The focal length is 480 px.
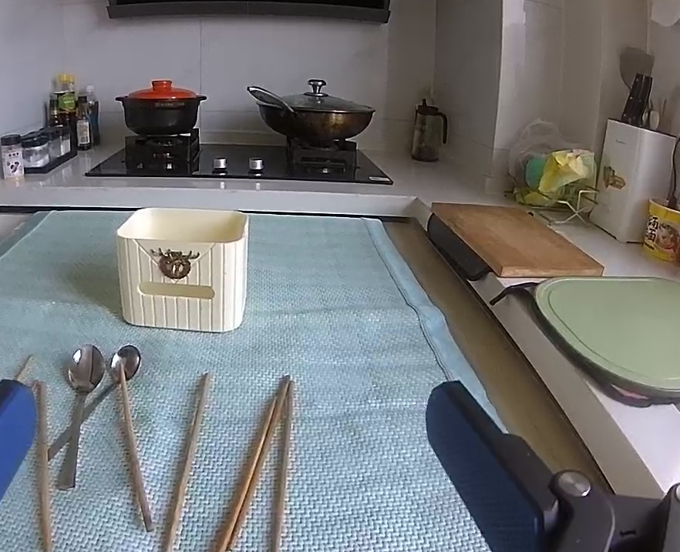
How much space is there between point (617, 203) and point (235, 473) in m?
0.95

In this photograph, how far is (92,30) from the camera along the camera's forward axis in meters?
1.25

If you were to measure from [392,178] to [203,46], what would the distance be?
29.63 inches

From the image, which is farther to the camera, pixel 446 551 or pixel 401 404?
pixel 401 404

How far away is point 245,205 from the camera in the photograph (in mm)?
1002

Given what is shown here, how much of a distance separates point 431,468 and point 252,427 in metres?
0.18

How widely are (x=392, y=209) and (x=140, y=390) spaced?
72.6 centimetres

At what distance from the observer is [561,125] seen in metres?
1.09

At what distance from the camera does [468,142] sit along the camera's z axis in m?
1.27

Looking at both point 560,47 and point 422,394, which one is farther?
point 560,47

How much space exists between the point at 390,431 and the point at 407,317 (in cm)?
24.0

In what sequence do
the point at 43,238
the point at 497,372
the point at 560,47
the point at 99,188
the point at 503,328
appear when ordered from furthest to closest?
the point at 560,47 → the point at 99,188 → the point at 43,238 → the point at 503,328 → the point at 497,372

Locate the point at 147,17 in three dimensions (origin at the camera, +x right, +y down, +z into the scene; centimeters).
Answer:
(-58.3, -83.8, 126.8)

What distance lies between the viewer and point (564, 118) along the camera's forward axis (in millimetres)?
1073

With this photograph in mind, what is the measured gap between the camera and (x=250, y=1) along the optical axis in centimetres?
123.0

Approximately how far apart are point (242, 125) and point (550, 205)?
3.242 feet

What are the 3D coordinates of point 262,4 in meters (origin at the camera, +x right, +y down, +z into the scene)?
(-0.198, -0.813, 1.243)

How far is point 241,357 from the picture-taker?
0.55 meters

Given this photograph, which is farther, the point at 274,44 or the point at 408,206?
the point at 274,44

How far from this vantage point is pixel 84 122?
127.0 cm

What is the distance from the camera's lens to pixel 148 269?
0.55 metres

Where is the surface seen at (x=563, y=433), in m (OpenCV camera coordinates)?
(0.262, 0.178, 0.479)

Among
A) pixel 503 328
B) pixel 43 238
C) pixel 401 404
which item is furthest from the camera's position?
pixel 43 238
